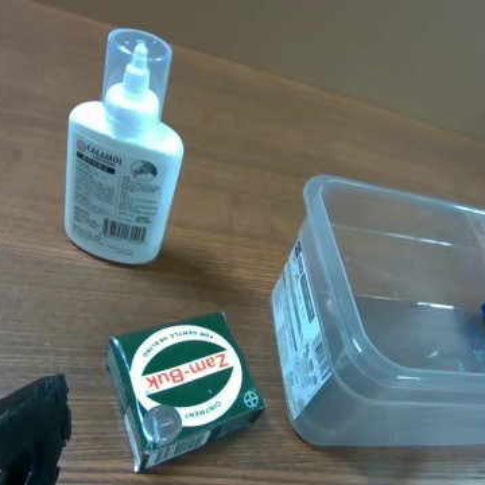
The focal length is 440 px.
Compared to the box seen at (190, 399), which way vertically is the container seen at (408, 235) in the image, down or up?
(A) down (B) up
(B)
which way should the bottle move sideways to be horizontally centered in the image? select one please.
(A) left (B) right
(B)
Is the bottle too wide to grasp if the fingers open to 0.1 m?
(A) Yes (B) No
(B)
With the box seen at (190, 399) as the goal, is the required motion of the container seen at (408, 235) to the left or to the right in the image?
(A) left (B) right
(A)
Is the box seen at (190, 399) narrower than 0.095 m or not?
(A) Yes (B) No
(A)
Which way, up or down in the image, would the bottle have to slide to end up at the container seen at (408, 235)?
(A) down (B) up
(A)
